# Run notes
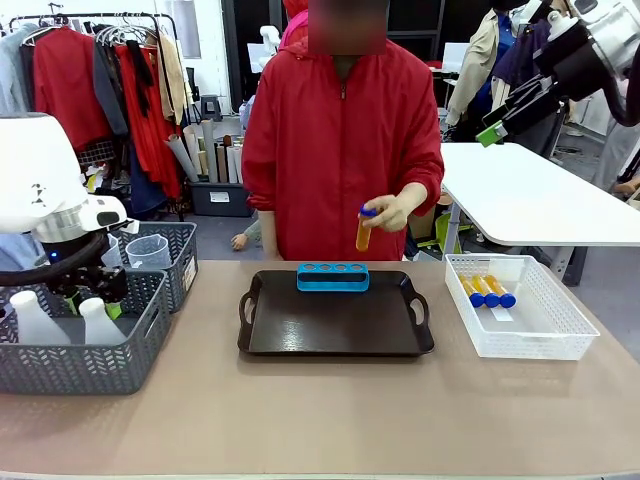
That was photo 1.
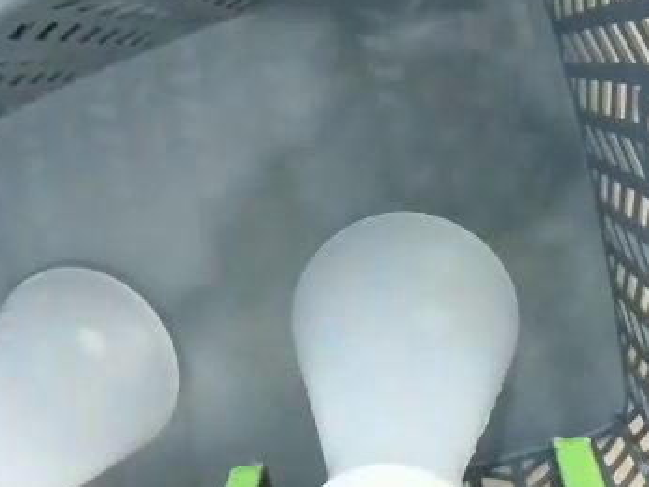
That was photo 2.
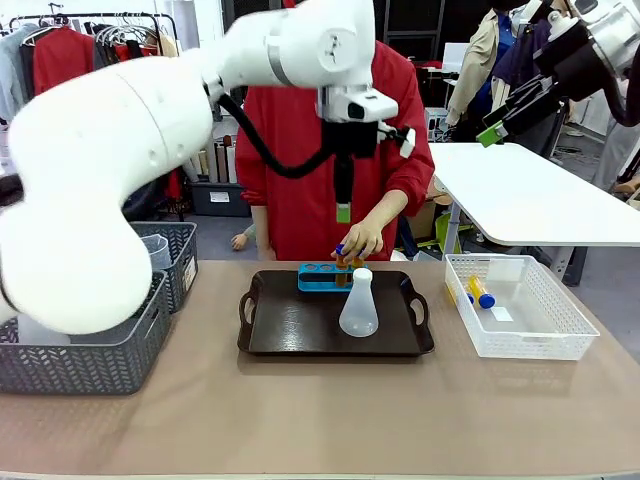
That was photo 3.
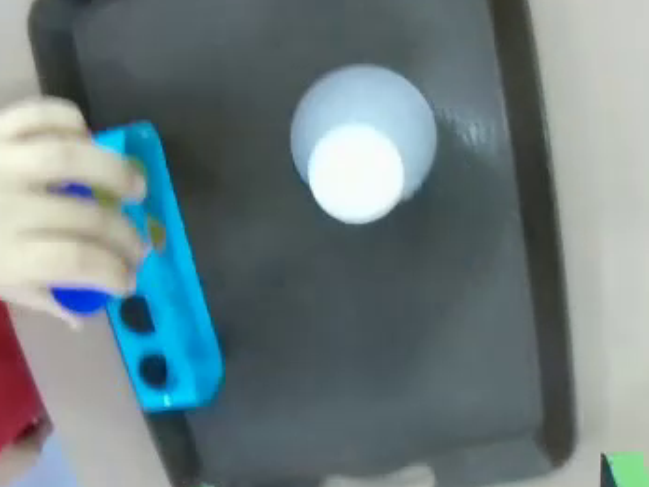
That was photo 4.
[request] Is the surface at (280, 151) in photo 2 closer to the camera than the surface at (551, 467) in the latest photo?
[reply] yep
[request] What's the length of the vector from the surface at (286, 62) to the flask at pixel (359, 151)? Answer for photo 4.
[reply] 153 mm
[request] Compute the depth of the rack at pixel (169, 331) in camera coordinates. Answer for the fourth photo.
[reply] 387 mm
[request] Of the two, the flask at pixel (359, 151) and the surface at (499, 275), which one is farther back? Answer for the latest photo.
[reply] the surface at (499, 275)
